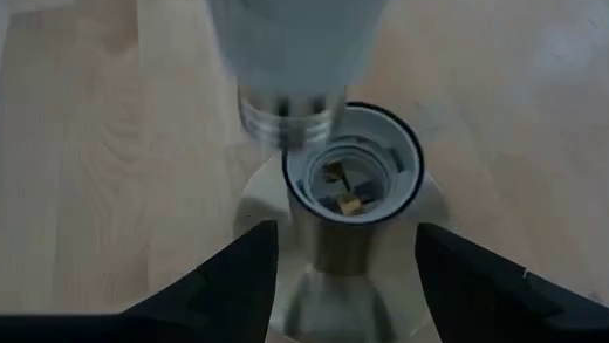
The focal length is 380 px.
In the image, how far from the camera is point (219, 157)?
199 mm

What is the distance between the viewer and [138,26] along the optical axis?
0.819 ft

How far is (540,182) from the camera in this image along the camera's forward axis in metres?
0.184

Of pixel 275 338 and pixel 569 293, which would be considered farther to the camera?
pixel 275 338

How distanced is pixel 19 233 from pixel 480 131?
0.776 ft

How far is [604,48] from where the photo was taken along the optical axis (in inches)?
8.78

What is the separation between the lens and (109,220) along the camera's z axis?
0.606 feet

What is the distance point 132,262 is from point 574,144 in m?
0.225

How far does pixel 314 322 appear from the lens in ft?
0.514

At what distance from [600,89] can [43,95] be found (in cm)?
32.0

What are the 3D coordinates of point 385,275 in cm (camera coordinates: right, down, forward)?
(3.5, 4.5, 16.3)

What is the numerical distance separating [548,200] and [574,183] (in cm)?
1.8

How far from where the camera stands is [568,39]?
0.228 m

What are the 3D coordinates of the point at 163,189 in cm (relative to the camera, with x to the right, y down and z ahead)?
(-7.1, 0.9, 19.1)

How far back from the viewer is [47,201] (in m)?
0.191

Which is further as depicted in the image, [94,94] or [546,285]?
[94,94]

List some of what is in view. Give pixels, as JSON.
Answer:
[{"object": "white insert", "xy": [353, 171]}]

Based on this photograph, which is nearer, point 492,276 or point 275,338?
point 492,276
